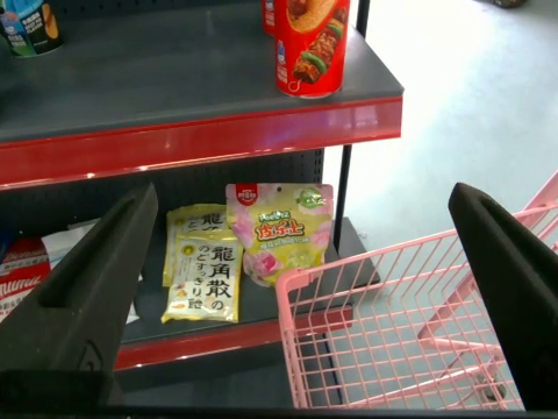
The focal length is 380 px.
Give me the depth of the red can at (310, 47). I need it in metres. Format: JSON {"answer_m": 0.33}
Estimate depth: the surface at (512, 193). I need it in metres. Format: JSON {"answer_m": 1.65}
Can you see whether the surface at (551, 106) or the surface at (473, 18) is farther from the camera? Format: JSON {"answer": "surface at (473, 18)"}
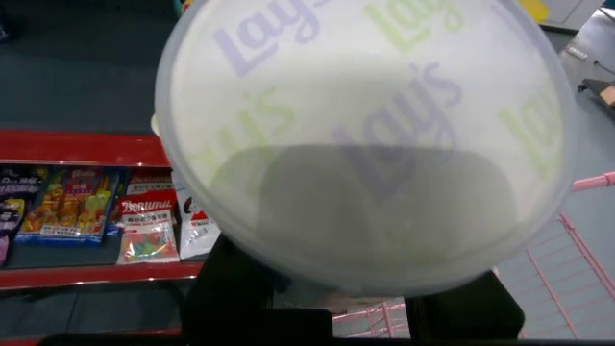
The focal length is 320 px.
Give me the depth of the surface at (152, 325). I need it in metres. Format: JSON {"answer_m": 0.99}
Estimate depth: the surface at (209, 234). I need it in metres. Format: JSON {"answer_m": 0.75}
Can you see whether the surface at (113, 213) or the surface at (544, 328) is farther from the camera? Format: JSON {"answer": "surface at (544, 328)"}
